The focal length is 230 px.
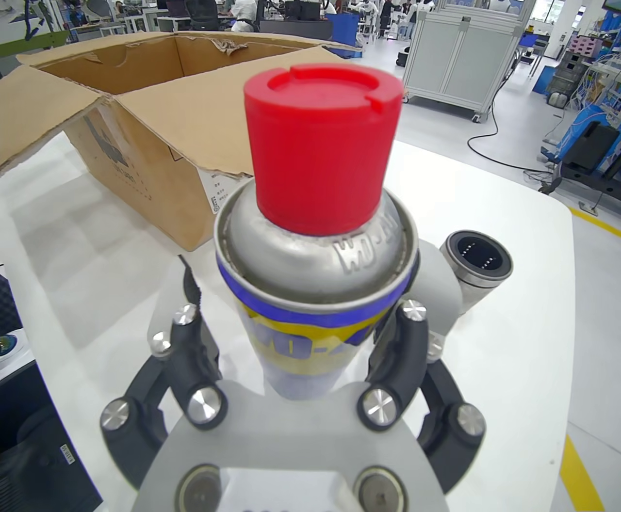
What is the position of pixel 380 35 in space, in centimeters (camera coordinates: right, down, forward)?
(186.0, -489.1, 497.5)

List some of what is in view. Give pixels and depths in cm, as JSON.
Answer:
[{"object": "can", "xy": [315, 272], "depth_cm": 6.1}]

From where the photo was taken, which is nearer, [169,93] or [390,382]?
[390,382]

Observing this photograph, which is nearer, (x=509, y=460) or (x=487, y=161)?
(x=509, y=460)

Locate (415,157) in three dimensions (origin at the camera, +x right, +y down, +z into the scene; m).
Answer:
(0.209, -0.165, 0.410)

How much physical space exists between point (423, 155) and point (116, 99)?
0.449m

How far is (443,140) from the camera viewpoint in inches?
76.90

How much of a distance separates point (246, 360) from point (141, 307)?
4.64 inches

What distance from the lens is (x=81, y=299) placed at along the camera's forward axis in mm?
226

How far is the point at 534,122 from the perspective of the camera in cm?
239.6

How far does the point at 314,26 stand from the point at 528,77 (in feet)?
13.333

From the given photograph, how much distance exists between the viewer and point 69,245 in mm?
272

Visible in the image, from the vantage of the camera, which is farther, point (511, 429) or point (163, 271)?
point (163, 271)

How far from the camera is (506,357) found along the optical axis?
0.618 feet

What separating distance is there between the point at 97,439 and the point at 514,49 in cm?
331.9

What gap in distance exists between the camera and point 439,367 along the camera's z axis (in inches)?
3.03

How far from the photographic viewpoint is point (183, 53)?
0.388 meters

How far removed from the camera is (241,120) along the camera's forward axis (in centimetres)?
14.7
